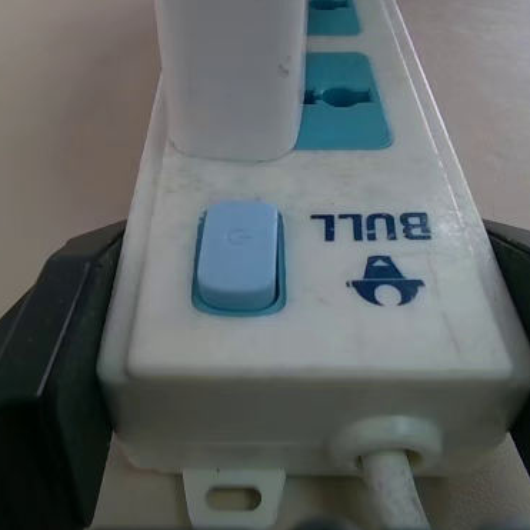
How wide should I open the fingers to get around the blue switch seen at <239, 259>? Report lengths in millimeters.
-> 12 mm
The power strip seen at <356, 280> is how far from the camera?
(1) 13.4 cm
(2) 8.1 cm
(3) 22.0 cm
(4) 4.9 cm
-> 2
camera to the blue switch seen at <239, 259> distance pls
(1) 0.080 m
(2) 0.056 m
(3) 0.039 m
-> 1
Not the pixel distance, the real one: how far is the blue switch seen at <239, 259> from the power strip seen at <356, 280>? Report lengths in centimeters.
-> 1.7 cm
